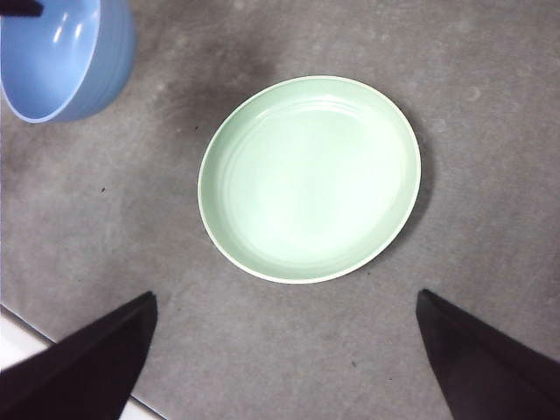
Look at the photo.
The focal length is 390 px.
[request] Is the bowl @ [66, 59] at a distance of less than 80 cm from the tips of the gripper fingers? Yes or no?
[reply] yes
[request] Is the plate @ [310, 175] at a distance of less than 50 cm from the tips of the gripper fingers? Yes or no?
[reply] yes
